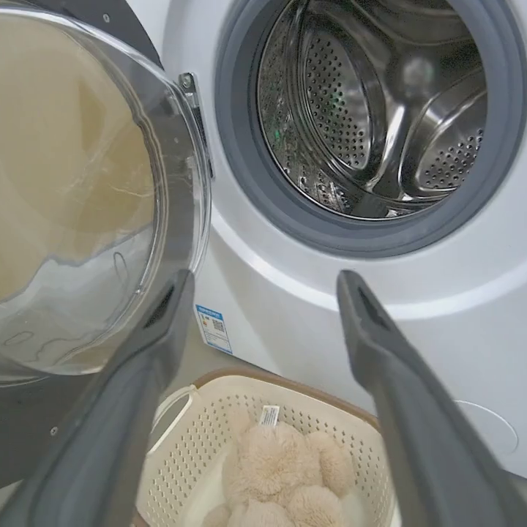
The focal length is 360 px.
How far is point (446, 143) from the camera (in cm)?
66.2
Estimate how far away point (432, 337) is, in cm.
43.6
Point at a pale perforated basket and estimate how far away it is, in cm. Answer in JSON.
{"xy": [180, 484], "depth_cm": 50.5}
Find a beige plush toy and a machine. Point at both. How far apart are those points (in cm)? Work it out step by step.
Beige plush toy: at (287, 473), depth ≈ 43.7 cm
Machine: at (460, 147), depth ≈ 65.0 cm
Offset across the image ≈ 57.4 cm
Depth offset = 65.0 - 43.7 = 21.3 cm
Distance = √(offset across the image² + depth offset²) = √(57.4² + 21.3²) = 61.2 cm
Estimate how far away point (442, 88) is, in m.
0.629
